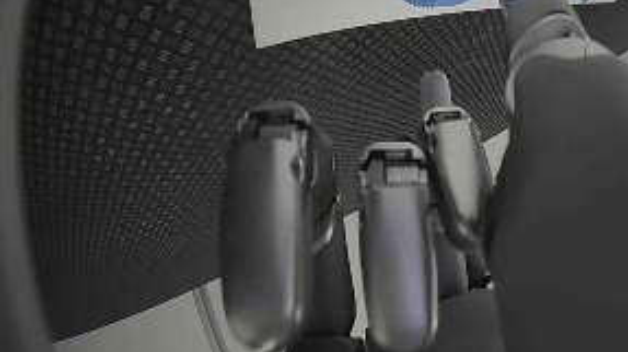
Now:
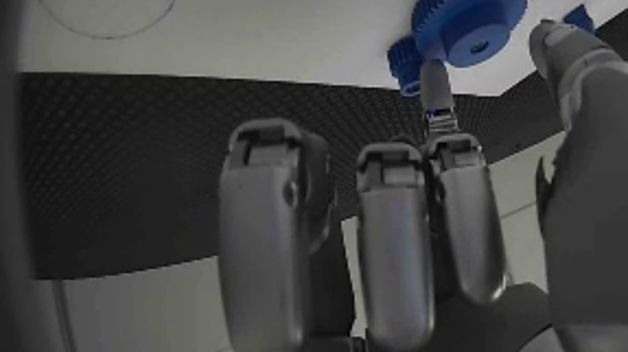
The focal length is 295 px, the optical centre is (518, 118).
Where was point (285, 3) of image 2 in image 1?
out of view
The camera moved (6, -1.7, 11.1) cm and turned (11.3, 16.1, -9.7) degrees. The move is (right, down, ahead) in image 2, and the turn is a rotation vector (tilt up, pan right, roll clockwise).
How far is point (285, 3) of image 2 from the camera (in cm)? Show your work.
Match in image 1: out of view, so can't triangulate
Depth ≈ 9.0 cm
